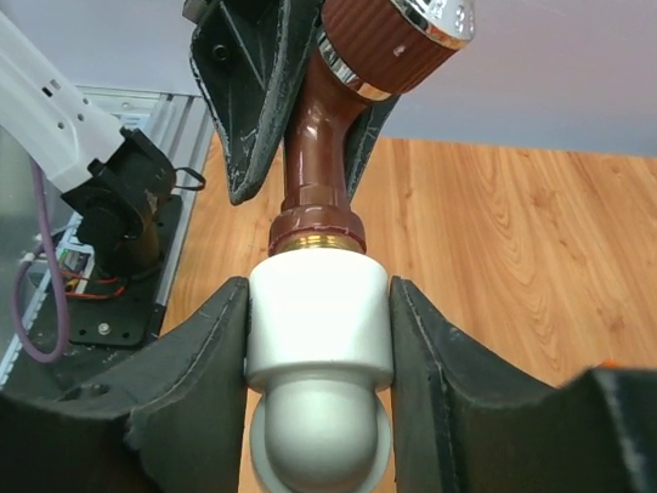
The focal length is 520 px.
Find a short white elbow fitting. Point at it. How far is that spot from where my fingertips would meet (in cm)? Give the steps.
Where the fingertips would meet: at (299, 294), depth ≈ 14.9 cm
Short white elbow fitting: at (319, 352), depth ≈ 11.5 cm
Ahead = object depth - fingertip depth = 11.5 - 14.9 = -3.4 cm
Right of the fingertips ≈ 0.6 cm
Down from the fingertips ≈ 0.9 cm
Total distance = √(ahead² + right² + down²) = √((-3.4)² + 0.6² + 0.9²) = 3.6 cm
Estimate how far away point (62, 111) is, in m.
0.40
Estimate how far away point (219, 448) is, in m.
0.10
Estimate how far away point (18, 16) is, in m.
0.68
